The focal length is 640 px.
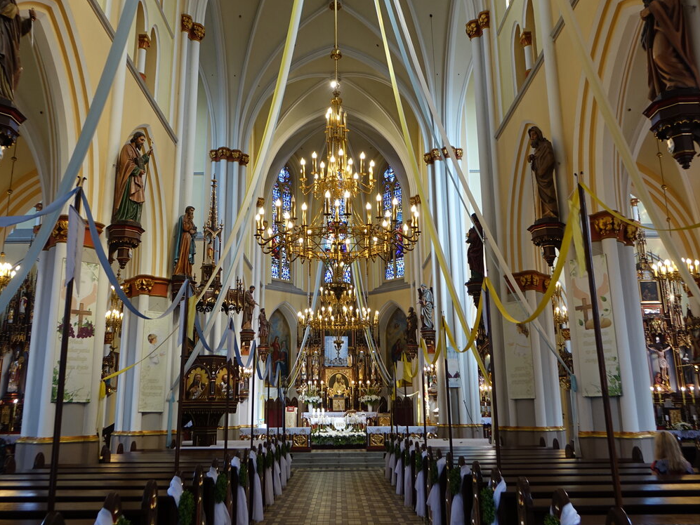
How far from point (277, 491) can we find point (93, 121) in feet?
24.0

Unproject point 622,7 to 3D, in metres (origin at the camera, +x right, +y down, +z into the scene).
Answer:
(3.26, -3.05, 7.61)

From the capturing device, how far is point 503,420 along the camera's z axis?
39.9ft

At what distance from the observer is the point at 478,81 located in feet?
45.2

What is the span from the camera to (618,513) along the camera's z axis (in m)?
3.07

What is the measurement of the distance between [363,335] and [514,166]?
15.9 m

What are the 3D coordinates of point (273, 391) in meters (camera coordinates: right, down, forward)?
(-3.01, 5.08, 25.10)

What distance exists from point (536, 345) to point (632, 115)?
13.6ft

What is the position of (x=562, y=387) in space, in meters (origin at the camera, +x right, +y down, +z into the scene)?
(5.54, 3.27, 16.81)

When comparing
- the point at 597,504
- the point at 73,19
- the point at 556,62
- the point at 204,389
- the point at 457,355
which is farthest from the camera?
the point at 457,355

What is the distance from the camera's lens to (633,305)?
26.2ft

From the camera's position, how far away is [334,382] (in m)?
25.7

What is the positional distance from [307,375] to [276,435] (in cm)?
1109

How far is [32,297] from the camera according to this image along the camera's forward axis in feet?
58.3

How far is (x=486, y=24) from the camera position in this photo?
13232 millimetres

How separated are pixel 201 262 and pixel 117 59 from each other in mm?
12146

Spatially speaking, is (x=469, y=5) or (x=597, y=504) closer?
(x=597, y=504)

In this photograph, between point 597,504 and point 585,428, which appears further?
point 585,428

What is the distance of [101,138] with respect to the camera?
874cm

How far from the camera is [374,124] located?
79.3 ft

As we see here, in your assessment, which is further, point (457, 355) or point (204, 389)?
point (457, 355)

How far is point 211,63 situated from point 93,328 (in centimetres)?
1258

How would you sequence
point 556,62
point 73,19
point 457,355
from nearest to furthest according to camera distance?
1. point 73,19
2. point 556,62
3. point 457,355
